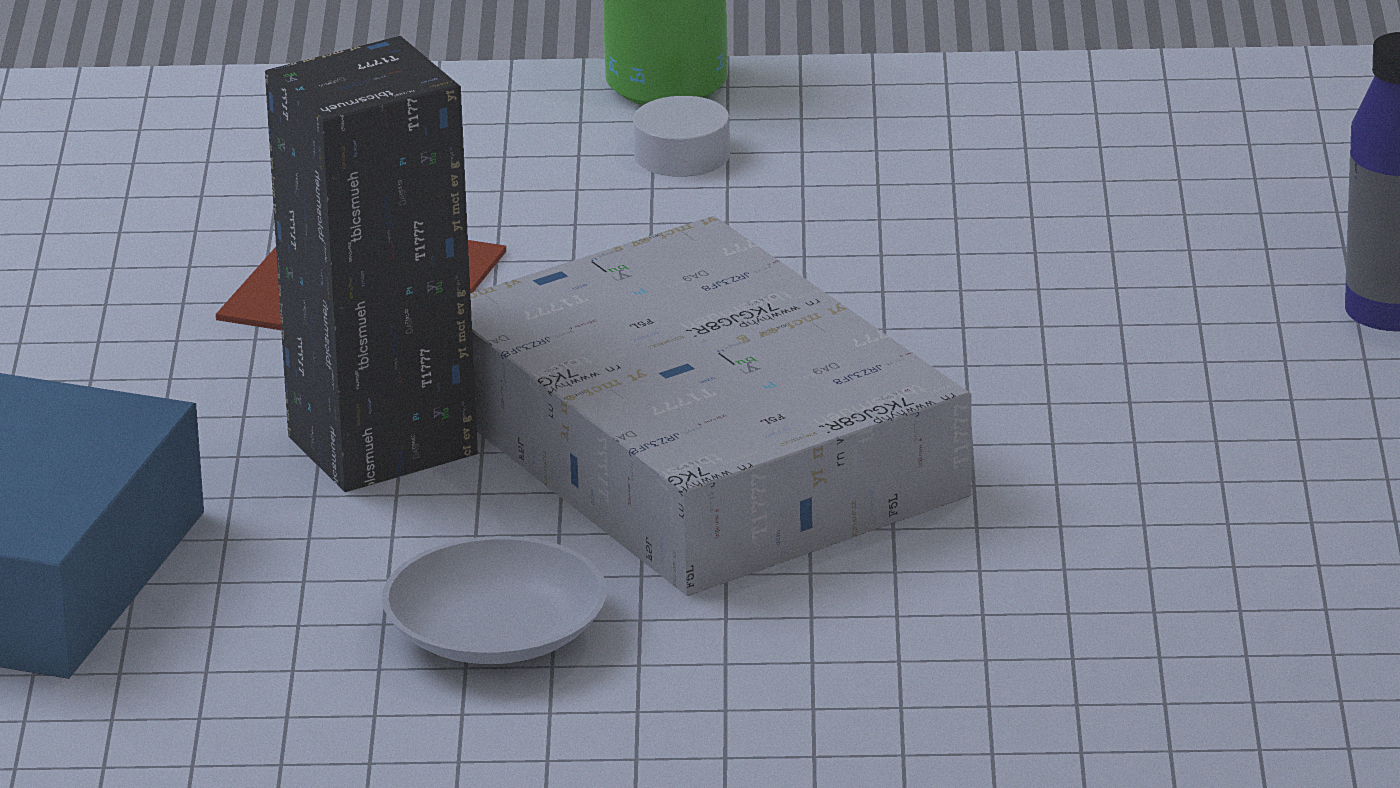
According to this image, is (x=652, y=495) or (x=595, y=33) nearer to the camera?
(x=652, y=495)

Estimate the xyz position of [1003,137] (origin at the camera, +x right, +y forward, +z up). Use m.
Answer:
(0.154, 3.021, 0.130)

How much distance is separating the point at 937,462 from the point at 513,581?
202 mm

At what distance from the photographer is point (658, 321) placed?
274.5cm

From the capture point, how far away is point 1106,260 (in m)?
2.903

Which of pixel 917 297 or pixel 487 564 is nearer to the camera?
pixel 487 564

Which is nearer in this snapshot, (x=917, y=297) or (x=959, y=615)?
(x=959, y=615)

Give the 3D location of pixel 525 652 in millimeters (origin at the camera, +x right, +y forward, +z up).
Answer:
(-75, 2565, -111)

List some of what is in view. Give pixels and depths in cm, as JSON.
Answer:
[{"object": "bowl", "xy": [494, 598], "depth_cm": 263.1}, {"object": "cylinder", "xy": [681, 136], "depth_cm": 298.2}]

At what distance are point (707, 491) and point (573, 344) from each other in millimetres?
142

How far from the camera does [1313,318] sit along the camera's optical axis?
112.10 inches

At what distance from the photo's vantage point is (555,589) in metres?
2.630

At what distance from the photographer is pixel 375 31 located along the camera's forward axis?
5.154 meters

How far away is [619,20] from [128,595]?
0.533 metres

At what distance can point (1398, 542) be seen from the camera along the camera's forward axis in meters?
2.664

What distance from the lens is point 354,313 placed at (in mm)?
2682

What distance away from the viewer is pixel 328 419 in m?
2.716

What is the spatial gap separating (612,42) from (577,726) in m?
0.599
